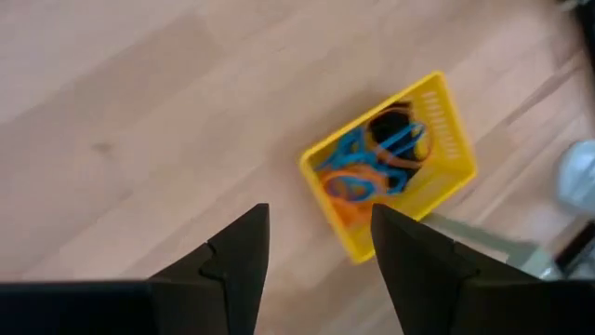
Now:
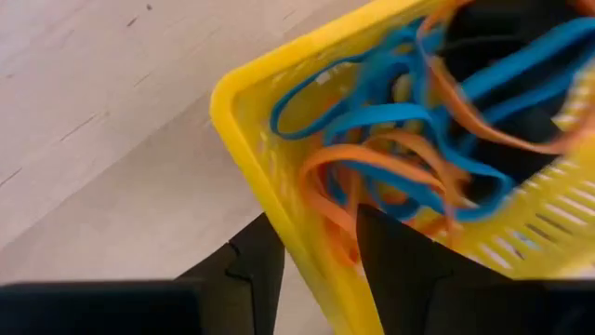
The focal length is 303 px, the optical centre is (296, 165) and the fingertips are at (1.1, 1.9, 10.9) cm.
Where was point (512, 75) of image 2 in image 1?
[395, 141]
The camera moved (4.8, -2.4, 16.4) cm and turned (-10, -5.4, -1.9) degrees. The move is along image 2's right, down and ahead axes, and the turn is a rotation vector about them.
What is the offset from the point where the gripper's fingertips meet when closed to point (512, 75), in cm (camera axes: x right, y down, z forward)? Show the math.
Match in image 1: (395, 141)
Lens distortion: small
Without the rotation = (395, 141) rotated by (10, 5.4, 1.9) degrees = (433, 89)
Disparity in x = 433 − 512 = -79 px
Pixels from centre = 433 − 296 = 137 px
Depth = (focal length × move right − pixels from centre × move ahead) / disparity = (303 × 4.8 − 137 × 16.4) / (-79) = (1454.4 − 2246.8) / (-79) = -792.4 / (-79) = 10.0 cm
Right of the camera = (x − centre x) × depth / focal length = (512 − 296) × 10.0 / 303 = 7.1 cm
Down from the camera = (y − centre y) × depth / focal length = (75 − 165) × 10.0 / 303 = -3.0 cm
From the fingertips = (right, down, depth) − fingertips = (7.1, -3.0, 10.0) − (1.1, 1.9, 10.9) = (6.0, -4.9, -0.9) cm
Between the fingers? no
